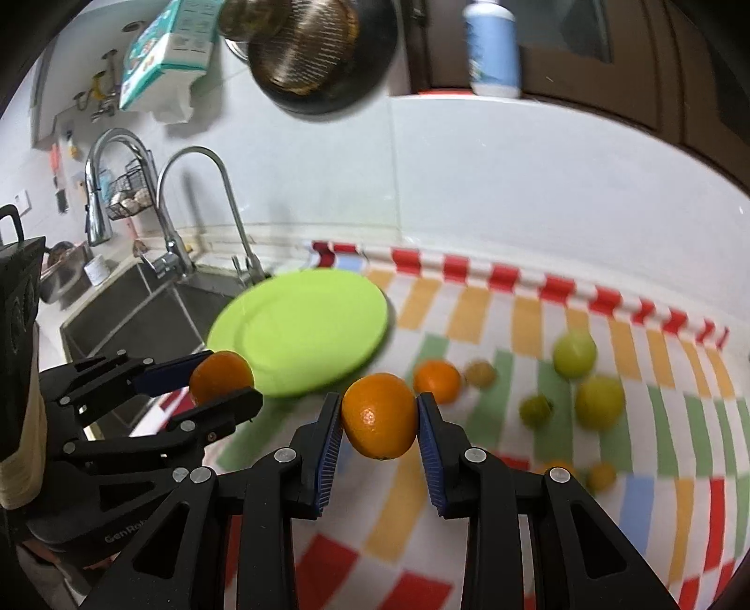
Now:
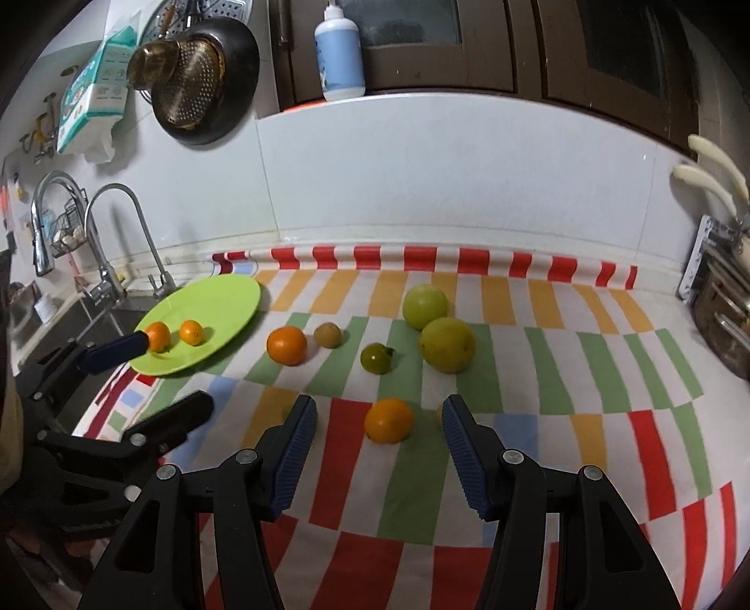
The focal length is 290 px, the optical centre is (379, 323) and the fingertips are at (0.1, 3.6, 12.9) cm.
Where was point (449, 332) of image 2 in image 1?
[611, 394]
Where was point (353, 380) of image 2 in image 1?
[509, 431]
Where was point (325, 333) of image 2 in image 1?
[482, 375]
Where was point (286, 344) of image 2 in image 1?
[445, 385]
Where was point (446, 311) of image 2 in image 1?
[593, 363]
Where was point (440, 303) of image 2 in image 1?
[593, 355]
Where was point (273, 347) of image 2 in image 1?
[429, 387]
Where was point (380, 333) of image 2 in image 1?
[529, 376]
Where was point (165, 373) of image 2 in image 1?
[271, 392]
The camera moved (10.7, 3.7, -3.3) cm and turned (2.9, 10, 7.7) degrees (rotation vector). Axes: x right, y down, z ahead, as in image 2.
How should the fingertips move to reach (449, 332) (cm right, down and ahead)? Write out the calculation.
Match in image 1: (611, 394)
Lens distortion: too large to triangulate
Depth by eye ≈ 23.7 cm
Right of the camera = (x - centre x) · depth / focal length = (449 - 379) · 23.7 / 290 = 5.7 cm
Down from the camera = (y - centre y) · depth / focal length = (332 - 323) · 23.7 / 290 = 0.7 cm
Offset = (right, down, depth) - fingertips = (5.7, 0.7, 23.7) - (0.1, 3.6, 12.9) = (5.6, -2.9, 10.8) cm
If I closed now, would that point be between the fingertips? no
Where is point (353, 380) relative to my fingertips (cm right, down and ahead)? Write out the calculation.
Match in image 1: (509, 431)
Lens distortion: too large to triangulate
Depth by eye ≈ 26.0 cm
Right of the camera ≈ -2.4 cm
Down from the camera ≈ 5.3 cm
Offset = (right, down, depth) - fingertips = (-2.4, 5.3, 26.0) - (0.1, 3.6, 12.9) = (-2.5, 1.7, 13.1) cm
If I closed now, would that point be between the fingertips? no
